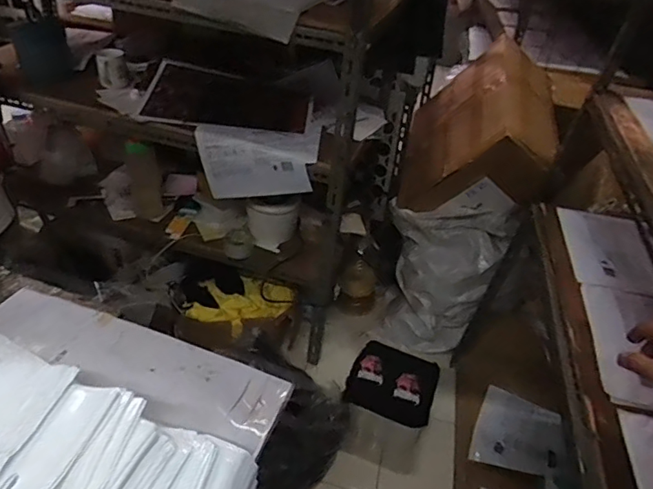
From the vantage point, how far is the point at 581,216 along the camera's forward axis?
139.9 cm

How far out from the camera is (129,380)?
2.256 ft

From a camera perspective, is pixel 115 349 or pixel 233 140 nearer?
pixel 115 349

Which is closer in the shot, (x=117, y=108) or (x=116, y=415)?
(x=116, y=415)

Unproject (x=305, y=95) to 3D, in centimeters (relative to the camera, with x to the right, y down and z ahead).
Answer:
(-6.3, -43.4, 149.9)

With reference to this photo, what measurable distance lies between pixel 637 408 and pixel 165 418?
2.563 ft

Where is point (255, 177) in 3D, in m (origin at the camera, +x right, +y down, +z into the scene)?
(-0.197, -0.185, 1.425)

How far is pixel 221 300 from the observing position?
1.719 metres

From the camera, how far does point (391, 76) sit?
5.706ft

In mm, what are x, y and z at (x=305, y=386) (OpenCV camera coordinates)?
(-69, 460, 1657)

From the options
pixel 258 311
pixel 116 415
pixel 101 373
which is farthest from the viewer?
pixel 258 311

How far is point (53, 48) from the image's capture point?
1567 millimetres

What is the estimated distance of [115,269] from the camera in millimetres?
1969

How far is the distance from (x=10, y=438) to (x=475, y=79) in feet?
5.803

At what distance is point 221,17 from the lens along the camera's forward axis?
1205 millimetres

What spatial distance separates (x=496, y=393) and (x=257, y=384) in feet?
4.195

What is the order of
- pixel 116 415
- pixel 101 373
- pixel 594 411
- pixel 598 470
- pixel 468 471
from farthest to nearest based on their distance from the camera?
1. pixel 468 471
2. pixel 594 411
3. pixel 598 470
4. pixel 101 373
5. pixel 116 415

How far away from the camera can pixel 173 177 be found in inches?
71.34

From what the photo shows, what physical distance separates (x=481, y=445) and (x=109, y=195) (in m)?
1.457

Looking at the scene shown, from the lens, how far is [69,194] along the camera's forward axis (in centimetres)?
175.3

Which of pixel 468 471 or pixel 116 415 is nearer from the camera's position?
pixel 116 415

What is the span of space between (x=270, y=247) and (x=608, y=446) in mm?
1075

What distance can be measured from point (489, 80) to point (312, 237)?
80.3 centimetres
